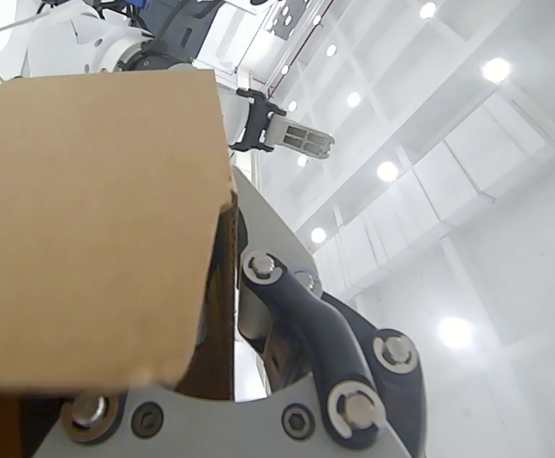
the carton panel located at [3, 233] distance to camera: 0.2 ft.
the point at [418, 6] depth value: 19.5 ft.
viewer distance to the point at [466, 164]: 15.1 ft.
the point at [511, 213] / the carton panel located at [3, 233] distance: 16.0 ft.
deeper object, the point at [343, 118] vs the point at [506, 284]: The point at [343, 118].
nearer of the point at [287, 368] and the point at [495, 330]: The point at [287, 368].
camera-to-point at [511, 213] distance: 13.8 ft.
